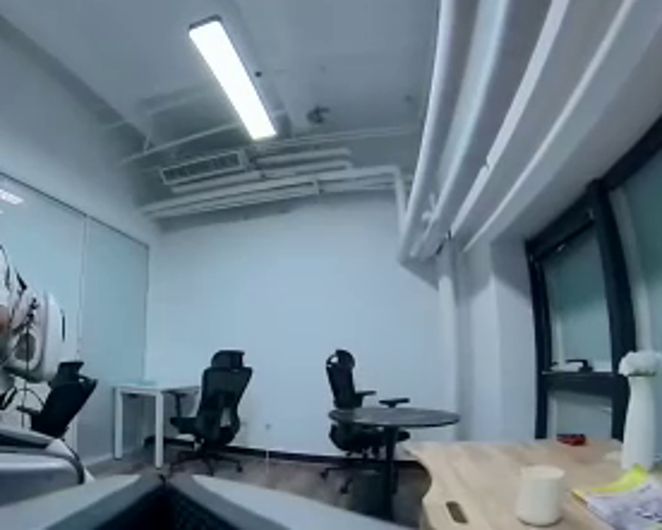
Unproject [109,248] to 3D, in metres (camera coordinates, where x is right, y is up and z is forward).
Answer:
(-2.078, 0.203, 3.023)

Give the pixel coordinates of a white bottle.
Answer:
[641, 413]

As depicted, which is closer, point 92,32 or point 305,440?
point 92,32

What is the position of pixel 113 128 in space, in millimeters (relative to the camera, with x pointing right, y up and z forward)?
(-2099, 1496, 3170)

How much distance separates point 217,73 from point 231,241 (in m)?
2.060

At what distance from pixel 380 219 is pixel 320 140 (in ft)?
3.157

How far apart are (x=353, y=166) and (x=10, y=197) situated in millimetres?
3028

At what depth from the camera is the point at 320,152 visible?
3.549 metres

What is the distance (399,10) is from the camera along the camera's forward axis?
236.4cm

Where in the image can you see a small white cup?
[540, 497]

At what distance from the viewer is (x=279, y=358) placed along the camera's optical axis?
351.6cm

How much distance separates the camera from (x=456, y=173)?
204.2 centimetres

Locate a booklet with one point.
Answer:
[646,512]

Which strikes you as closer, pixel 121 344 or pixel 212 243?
pixel 121 344

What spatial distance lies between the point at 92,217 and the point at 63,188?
0.425 m

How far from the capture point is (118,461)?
2.574 m

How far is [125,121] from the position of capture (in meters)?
2.844

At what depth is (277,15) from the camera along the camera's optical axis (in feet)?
7.553

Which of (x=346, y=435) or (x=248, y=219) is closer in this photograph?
(x=346, y=435)

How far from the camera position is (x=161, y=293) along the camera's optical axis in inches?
146.40
